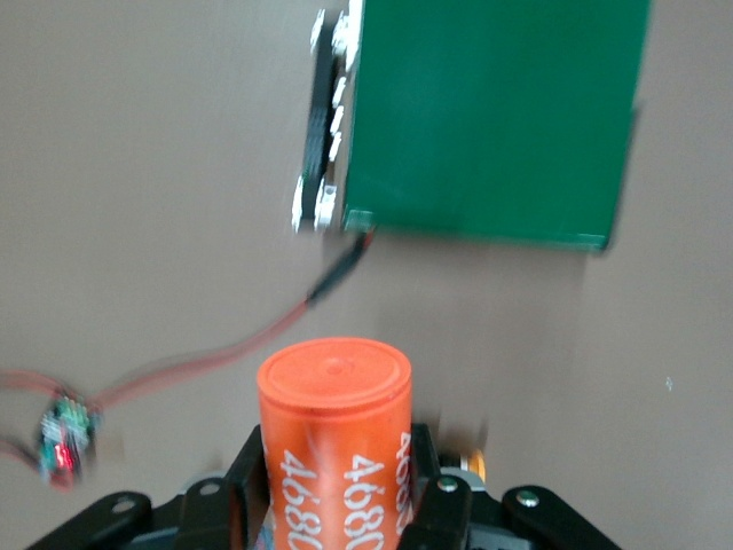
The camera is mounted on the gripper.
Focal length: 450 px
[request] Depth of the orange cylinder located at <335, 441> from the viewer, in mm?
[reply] ~117 mm
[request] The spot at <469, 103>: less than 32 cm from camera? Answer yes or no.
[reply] yes
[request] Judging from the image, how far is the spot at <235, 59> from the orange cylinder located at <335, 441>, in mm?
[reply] ~276 mm
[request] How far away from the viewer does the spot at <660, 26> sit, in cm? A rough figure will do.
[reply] ~29 cm
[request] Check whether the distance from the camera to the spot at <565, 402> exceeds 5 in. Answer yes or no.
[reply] yes
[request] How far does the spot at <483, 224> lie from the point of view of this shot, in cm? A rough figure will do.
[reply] ~25 cm
